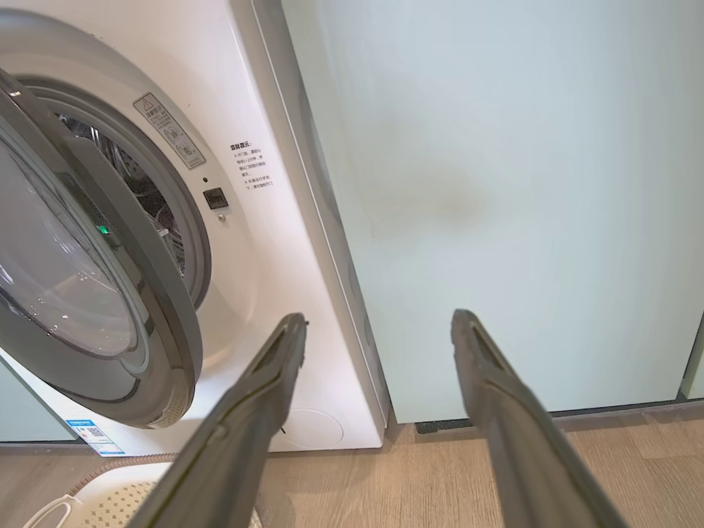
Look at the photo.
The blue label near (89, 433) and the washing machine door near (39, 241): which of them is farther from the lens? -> The blue label.
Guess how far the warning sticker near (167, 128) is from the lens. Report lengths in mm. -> 379 mm.
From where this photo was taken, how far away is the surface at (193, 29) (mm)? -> 314 mm.
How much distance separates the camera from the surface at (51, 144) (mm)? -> 253 mm.
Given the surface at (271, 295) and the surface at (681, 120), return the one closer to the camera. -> The surface at (681, 120).
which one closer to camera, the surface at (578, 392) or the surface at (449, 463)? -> The surface at (578, 392).
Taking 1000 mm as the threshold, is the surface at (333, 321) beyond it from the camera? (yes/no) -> No.
